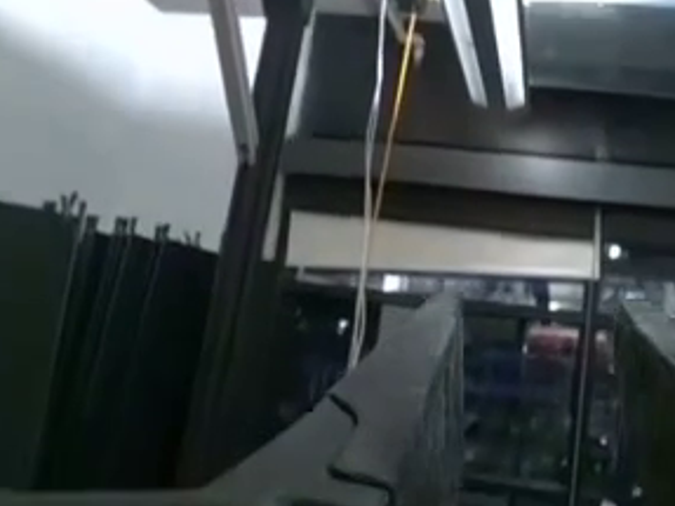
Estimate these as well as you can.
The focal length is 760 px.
Checking: how far is the surface at [469, 220] from my camera right now? Answer: Roughly 3.71 m from the viewpoint.
Q: distance between the surface at [405, 85] and the surface at [330, 302]? Answer: My estimate is 1.15 m.
In this image, is the surface at [537, 471] over 1.6 m away from the camera? (yes/no) Answer: Yes
Compute the depth of the surface at [610, 422] in camera coordinates. Answer: The camera is 3.55 m from the surface at [610, 422].
Estimate depth: the surface at [405, 85]. Answer: The surface at [405, 85] sits about 3.81 m away.
What's the camera's distance to the surface at [582, 260]? Answer: 3.55 m or so.
depth of the surface at [330, 302] Answer: Approximately 3.84 m.
What's the range from the camera to the surface at [306, 384]? Answer: About 3.82 m from the camera.
